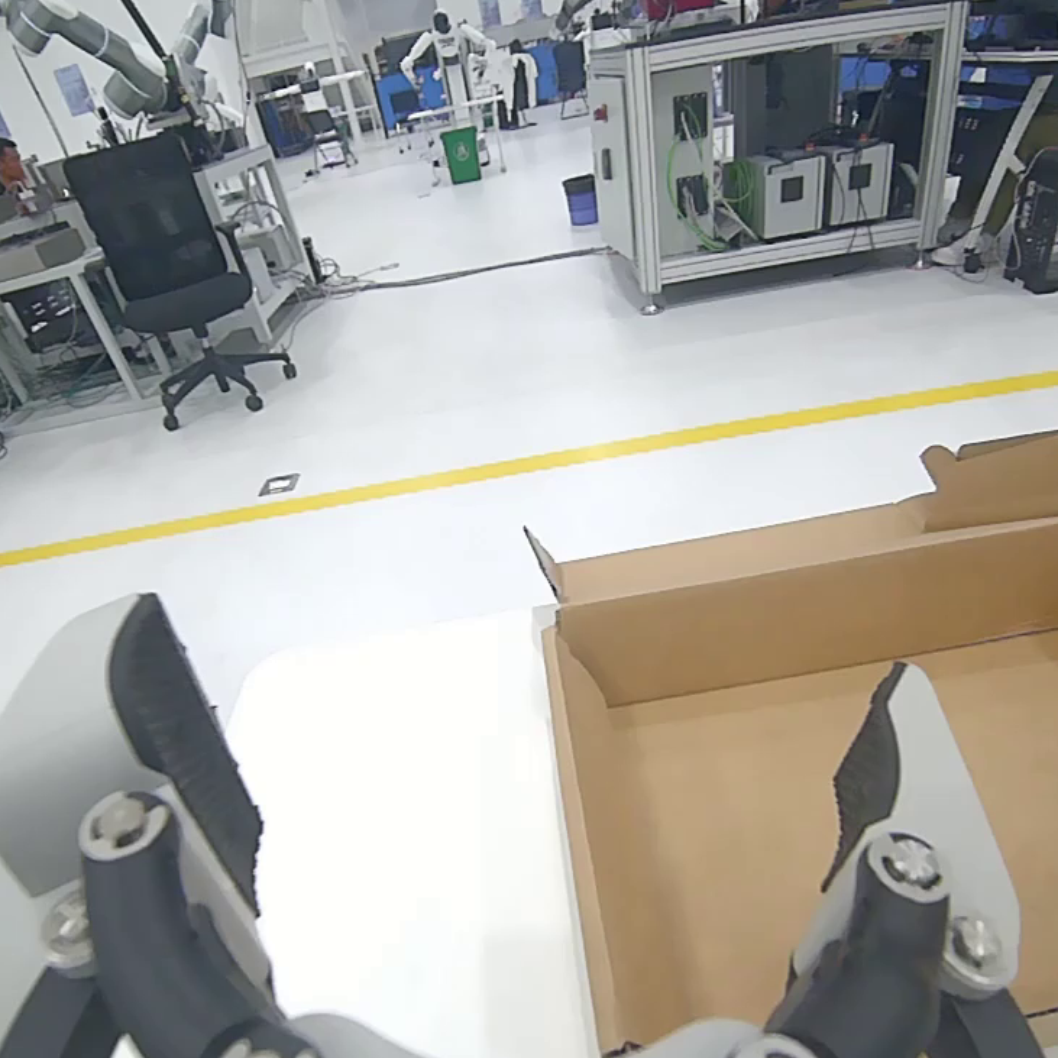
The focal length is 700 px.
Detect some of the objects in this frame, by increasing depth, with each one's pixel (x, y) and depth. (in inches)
1. black office chair: [165, 256]; 109.5 in
2. blue trash bin: [579, 191]; 158.1 in
3. green trash bin: [460, 145]; 212.4 in
4. black office chair: [332, 148]; 231.3 in

